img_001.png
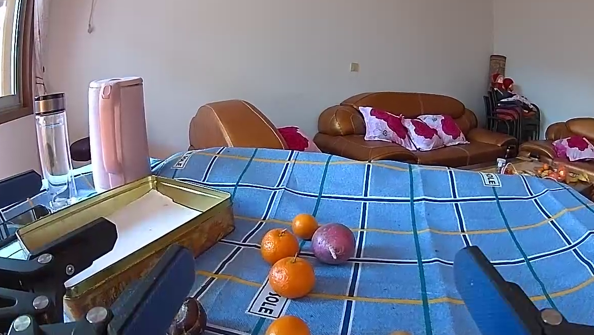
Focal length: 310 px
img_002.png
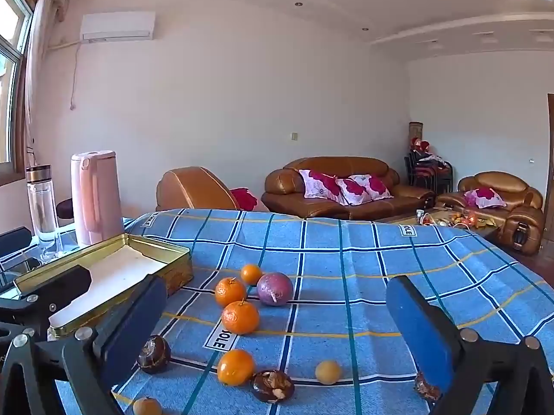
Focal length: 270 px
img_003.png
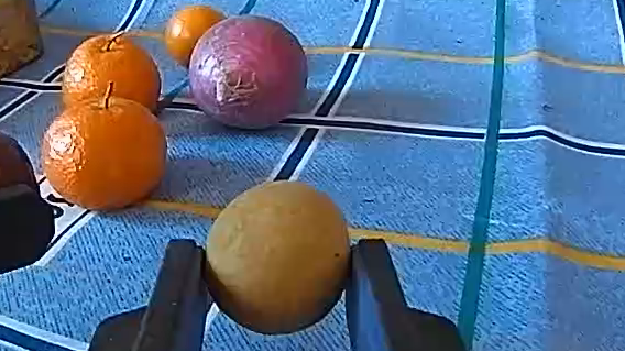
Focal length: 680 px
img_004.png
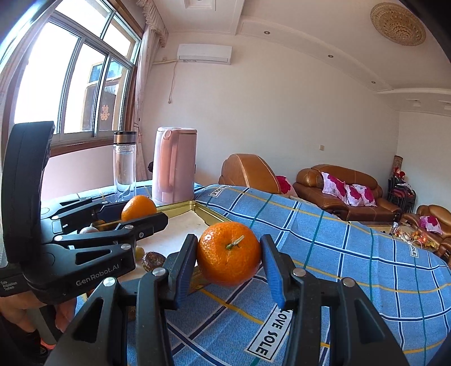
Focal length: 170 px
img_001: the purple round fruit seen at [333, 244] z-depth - 34.4 cm
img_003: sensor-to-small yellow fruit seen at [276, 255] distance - 10.9 cm
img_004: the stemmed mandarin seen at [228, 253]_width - 4.0 cm
